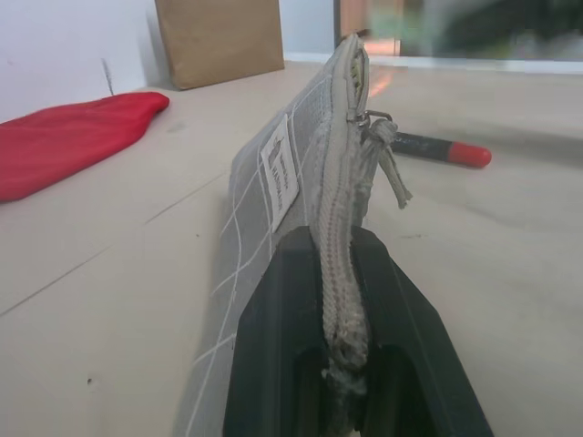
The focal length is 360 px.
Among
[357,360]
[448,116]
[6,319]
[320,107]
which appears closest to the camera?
[357,360]

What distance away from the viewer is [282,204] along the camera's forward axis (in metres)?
0.127

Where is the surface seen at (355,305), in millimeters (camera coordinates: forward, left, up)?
(62, -12, -16)

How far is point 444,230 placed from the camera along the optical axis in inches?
8.76

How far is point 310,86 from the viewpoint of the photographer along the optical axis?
14.7 centimetres

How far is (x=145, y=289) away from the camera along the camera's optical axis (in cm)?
20.9

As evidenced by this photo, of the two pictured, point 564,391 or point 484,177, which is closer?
point 564,391

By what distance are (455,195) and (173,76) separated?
21.09 inches

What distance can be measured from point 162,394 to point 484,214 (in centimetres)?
21.5

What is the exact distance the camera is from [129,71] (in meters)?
0.648

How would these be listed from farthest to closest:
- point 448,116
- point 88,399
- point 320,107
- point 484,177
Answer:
point 448,116 → point 484,177 → point 88,399 → point 320,107

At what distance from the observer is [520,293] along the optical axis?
0.177 m

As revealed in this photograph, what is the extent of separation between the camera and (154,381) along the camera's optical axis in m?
0.156

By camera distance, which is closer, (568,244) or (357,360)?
(357,360)

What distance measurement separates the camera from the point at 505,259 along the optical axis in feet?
0.648

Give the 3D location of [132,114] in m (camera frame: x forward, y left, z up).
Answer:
(0.449, 0.198, 0.130)

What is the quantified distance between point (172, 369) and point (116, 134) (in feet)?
1.103

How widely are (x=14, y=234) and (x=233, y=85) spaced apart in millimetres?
447

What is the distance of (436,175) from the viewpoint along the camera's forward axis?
0.932 ft

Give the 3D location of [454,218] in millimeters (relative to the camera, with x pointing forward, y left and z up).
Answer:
(232, -108, -1)

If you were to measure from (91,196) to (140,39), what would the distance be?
461 mm

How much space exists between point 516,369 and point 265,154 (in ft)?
0.456

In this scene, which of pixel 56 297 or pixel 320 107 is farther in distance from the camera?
pixel 56 297
